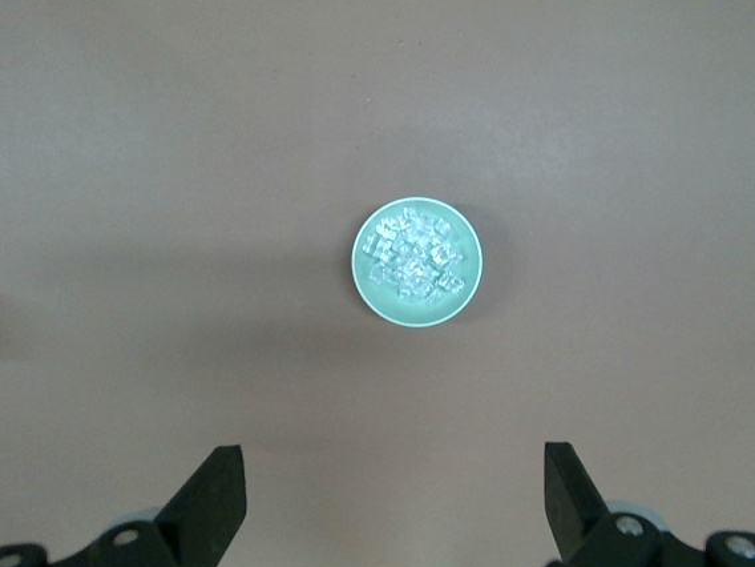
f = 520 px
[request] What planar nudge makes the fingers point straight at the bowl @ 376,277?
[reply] Shift 4.2cm left and 0.0cm up.
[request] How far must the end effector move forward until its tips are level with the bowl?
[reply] The bowl is 40.3cm ahead.
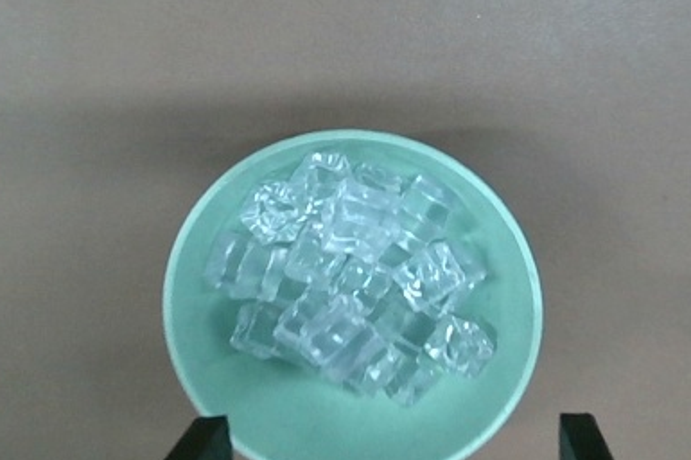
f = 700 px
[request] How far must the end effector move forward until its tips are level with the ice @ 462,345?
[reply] The ice @ 462,345 is 11.3cm ahead.
